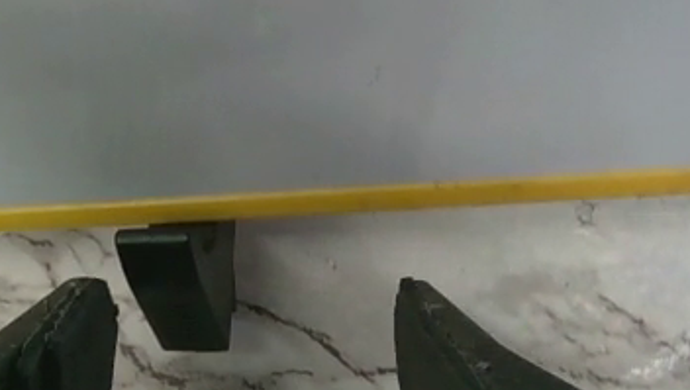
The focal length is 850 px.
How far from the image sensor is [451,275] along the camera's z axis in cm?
17.2

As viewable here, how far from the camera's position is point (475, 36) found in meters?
0.115

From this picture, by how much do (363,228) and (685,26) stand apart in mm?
76

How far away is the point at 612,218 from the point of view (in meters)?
0.171

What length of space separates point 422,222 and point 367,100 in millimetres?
55

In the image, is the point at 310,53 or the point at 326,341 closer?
the point at 310,53

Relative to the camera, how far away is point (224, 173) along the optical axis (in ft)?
0.445

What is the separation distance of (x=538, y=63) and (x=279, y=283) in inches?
3.03

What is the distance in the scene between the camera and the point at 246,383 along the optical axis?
17.5 cm

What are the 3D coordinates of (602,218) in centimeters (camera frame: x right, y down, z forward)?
(5.0, 0.5, 17.1)

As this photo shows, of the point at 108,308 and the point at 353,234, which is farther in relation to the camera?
the point at 353,234

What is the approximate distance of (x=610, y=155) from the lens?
0.137 m

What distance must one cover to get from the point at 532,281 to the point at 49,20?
10.5cm

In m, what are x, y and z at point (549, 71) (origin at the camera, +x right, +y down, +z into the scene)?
(0.028, -0.017, 0.121)

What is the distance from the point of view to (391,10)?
0.110 m

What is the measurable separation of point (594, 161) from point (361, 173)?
37 mm

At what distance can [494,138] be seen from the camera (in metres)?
0.131

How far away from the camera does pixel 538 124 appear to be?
0.130 m

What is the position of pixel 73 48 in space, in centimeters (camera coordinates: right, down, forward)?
(-3.7, -2.0, 11.4)
